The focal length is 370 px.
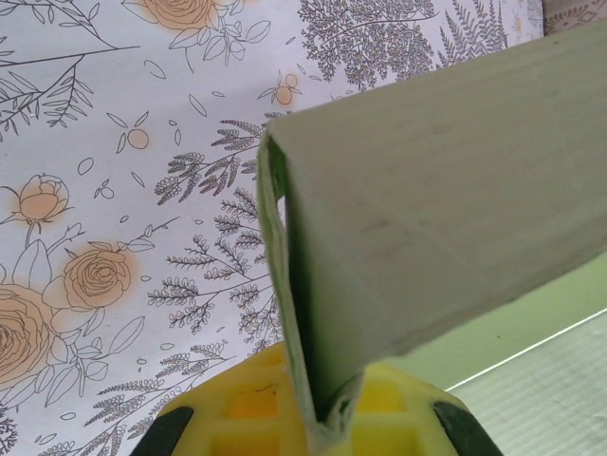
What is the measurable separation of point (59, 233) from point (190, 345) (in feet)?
0.272

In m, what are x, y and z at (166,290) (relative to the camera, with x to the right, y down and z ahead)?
(-0.070, 0.031, 0.183)

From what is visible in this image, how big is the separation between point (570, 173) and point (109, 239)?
0.556ft

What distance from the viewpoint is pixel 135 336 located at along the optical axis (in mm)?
175

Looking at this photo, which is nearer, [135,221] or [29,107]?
[29,107]

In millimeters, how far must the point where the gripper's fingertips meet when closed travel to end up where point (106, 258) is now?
118

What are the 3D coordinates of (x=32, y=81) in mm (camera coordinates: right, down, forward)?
(-108, -58, 144)

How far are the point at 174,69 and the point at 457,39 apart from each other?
0.275 metres

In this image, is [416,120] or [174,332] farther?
[174,332]

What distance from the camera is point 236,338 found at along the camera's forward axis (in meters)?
0.210

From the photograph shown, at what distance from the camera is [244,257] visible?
210mm

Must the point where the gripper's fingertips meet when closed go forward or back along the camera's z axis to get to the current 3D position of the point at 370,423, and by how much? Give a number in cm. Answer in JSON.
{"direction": "back", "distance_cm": 3.5}

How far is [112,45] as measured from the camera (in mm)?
161

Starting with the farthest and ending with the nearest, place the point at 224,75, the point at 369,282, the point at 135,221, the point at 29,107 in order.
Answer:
the point at 224,75 > the point at 135,221 > the point at 29,107 > the point at 369,282

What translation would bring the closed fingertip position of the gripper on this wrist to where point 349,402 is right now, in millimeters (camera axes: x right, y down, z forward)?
(5, -6, -34)

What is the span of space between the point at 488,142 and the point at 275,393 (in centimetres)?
5.9

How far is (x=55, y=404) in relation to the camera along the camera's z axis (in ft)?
0.512

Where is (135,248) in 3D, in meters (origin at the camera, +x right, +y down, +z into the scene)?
(-0.081, 0.009, 0.173)

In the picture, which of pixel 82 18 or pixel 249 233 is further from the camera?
pixel 249 233

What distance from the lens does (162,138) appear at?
0.177 m

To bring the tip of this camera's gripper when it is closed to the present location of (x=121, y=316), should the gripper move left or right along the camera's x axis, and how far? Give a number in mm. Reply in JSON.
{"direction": "left", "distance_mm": 88}

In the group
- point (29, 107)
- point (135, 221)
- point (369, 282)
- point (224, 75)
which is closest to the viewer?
point (369, 282)

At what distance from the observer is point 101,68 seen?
6.25 inches

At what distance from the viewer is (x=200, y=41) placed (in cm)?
18.6

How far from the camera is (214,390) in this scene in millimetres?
69

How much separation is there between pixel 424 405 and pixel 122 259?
15.1 cm

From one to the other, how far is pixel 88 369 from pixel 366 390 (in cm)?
14.7
